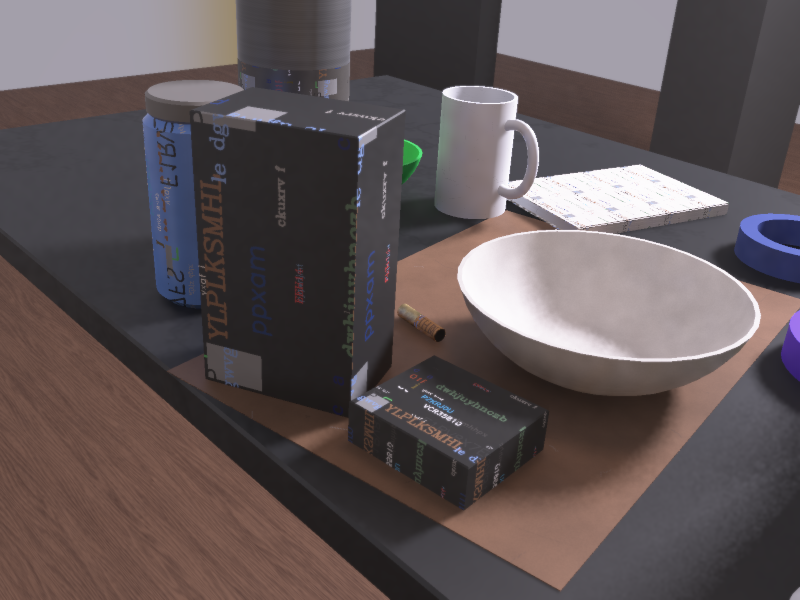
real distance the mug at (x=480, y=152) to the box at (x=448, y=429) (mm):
388
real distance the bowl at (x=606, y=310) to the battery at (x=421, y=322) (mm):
140
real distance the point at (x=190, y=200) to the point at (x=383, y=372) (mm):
176
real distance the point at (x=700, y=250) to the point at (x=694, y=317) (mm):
197
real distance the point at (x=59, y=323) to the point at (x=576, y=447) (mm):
2146
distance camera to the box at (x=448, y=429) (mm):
452
